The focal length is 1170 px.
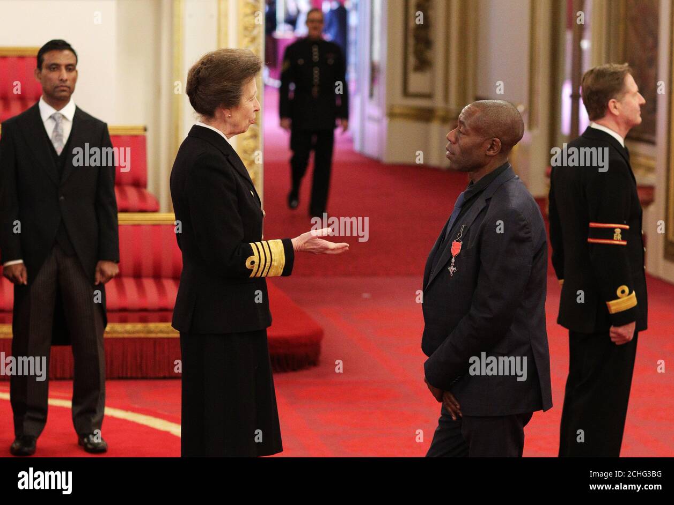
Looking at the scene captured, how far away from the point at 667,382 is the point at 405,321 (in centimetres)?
183

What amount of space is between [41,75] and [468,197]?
229cm

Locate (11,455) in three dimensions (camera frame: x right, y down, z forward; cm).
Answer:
(-130, 81, 467)

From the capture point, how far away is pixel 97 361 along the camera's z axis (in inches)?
189

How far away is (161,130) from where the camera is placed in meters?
7.96

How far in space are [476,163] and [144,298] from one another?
3.50 m

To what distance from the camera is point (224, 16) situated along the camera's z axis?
751cm

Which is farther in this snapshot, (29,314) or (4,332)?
(4,332)

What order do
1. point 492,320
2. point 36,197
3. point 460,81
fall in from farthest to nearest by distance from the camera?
point 460,81
point 36,197
point 492,320

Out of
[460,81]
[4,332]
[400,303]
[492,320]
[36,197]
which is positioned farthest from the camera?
[460,81]

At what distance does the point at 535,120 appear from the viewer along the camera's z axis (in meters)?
12.4

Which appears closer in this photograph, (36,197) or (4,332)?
(36,197)

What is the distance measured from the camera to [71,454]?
4.74m

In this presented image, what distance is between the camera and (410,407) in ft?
18.1

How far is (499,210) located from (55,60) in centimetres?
235

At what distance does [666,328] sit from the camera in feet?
23.4

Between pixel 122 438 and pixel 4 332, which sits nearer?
pixel 122 438

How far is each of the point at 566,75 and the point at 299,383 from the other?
12.7m

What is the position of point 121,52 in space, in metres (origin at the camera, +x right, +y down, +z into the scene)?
(-1.49, -1.38, 8.06)

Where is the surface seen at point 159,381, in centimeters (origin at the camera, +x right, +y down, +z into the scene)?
(-90, 66, 595)

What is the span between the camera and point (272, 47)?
79.2 ft

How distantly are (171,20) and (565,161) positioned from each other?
4507 mm

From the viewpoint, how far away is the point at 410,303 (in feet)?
25.4
